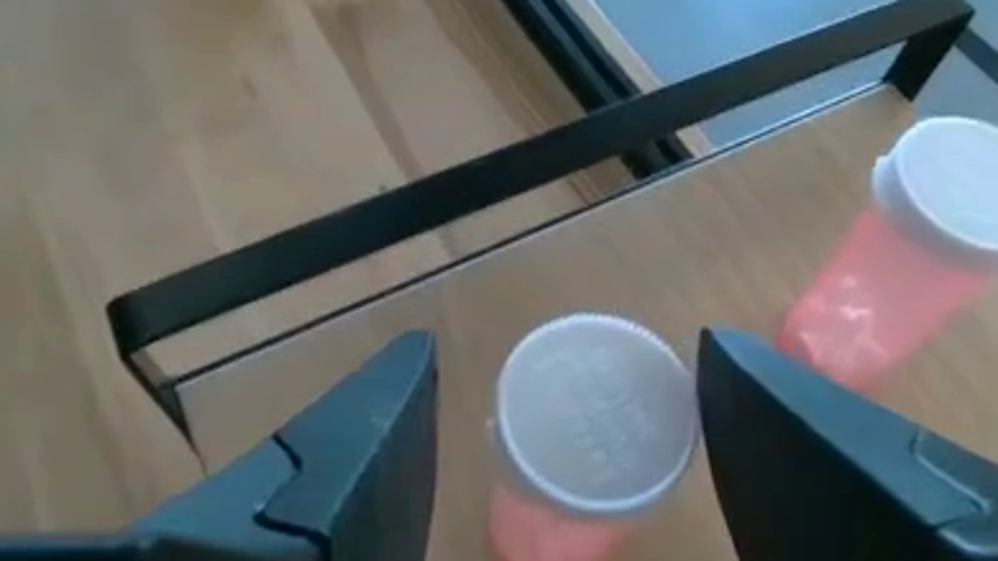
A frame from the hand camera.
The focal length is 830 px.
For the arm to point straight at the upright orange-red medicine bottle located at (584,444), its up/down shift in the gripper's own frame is 0.6 cm down.
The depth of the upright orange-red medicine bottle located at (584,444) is 10.3 cm.
